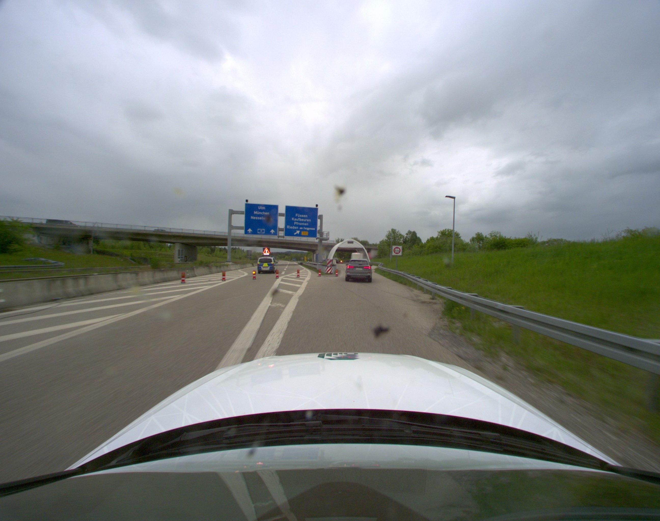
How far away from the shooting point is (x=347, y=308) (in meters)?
7.74

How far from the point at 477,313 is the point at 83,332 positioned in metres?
9.19

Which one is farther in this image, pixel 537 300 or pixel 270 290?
pixel 270 290

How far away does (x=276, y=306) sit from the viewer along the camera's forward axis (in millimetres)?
8103

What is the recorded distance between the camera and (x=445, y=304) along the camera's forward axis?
7.37 metres

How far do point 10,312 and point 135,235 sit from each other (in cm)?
6375

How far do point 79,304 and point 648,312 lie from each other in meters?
16.4

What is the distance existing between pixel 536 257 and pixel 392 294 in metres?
11.6

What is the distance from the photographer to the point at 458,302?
6.78 m

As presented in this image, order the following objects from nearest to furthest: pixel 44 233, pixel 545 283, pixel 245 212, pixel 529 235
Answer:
pixel 545 283 < pixel 529 235 < pixel 245 212 < pixel 44 233

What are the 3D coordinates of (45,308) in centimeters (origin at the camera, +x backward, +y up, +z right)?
(-797, -157, -934)

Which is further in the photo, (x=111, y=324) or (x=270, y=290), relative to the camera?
(x=270, y=290)

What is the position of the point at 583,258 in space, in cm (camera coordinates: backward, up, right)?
(-1290, 3, 1299)

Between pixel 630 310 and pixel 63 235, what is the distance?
84.7m

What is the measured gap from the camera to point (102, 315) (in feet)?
22.7

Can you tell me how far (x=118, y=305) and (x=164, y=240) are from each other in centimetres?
6365

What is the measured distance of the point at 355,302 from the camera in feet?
28.9

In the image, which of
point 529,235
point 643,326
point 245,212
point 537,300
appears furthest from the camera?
point 245,212

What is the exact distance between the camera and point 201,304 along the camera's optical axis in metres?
8.63

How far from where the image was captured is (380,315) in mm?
6767

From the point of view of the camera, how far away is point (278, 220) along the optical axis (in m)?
40.0

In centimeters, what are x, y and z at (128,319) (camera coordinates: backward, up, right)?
(-641, -155, -534)

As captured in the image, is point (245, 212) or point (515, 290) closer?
point (515, 290)
